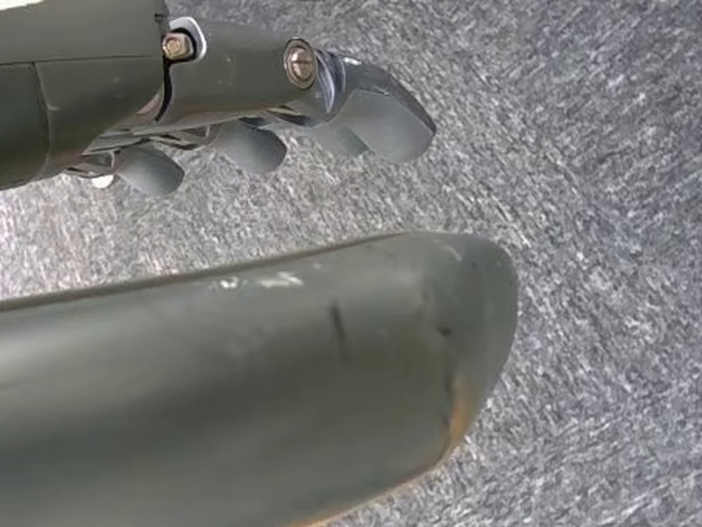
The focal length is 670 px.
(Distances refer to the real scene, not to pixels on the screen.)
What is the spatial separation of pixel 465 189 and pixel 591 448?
291 millimetres

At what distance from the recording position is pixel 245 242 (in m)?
0.872

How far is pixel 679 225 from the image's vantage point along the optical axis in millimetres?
667

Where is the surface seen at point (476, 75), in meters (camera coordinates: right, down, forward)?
(0.134, -0.207, 0.784)

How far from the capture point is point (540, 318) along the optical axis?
0.700 metres

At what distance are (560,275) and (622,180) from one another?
4.17 inches

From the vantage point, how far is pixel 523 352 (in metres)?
0.699

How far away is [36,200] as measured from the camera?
3.512 feet

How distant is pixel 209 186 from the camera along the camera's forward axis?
0.915m

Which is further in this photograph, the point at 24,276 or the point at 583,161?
the point at 24,276

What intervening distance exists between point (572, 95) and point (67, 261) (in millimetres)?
745

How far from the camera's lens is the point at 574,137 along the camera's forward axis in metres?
0.724

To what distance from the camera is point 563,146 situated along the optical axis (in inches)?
28.62

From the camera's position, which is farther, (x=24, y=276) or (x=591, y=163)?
(x=24, y=276)

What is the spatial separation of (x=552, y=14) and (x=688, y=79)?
15.4cm

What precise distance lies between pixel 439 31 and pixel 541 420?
0.448 metres

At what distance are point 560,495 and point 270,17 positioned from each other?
0.685 meters

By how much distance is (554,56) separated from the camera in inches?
29.52

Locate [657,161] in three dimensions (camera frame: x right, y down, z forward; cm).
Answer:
(28.4, -9.4, 68.6)

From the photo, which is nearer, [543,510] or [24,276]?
[543,510]

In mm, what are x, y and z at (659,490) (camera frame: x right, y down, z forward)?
(269, 202, 627)
